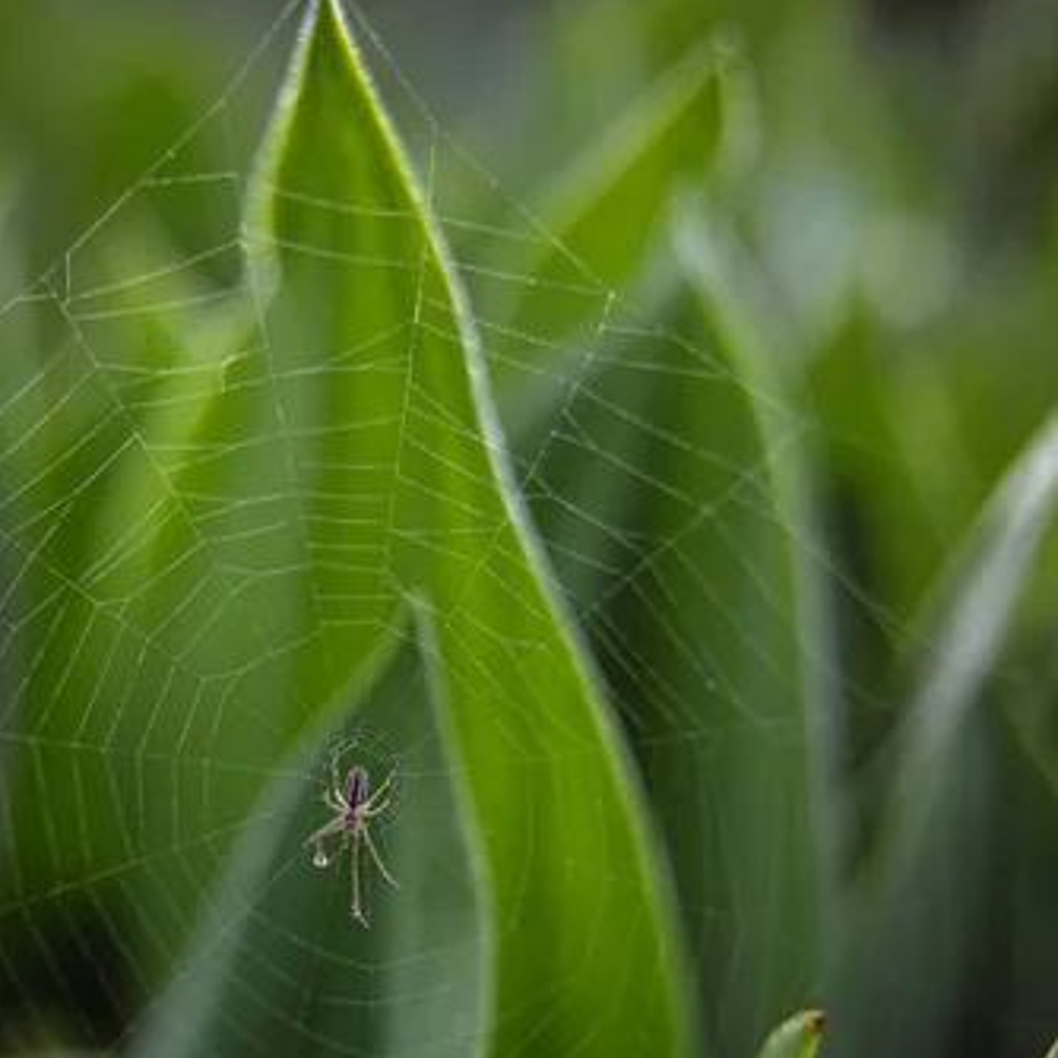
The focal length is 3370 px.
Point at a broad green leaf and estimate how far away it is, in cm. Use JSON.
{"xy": [489, 660], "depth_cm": 25.5}
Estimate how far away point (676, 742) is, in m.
0.284
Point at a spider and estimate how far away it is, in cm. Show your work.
Pixel: (353, 828)
Edge pixels: (353, 917), (356, 764)
Size in pixels = sqrt((356 - 353)^2 + (917 - 764)^2) = 153 px
Physical size: about 1.2 cm
Depth = focal length * physical size / size in pixels = 3370 * 1.2 / 153 = 26.4 cm
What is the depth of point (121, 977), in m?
0.303
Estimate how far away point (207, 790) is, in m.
0.277
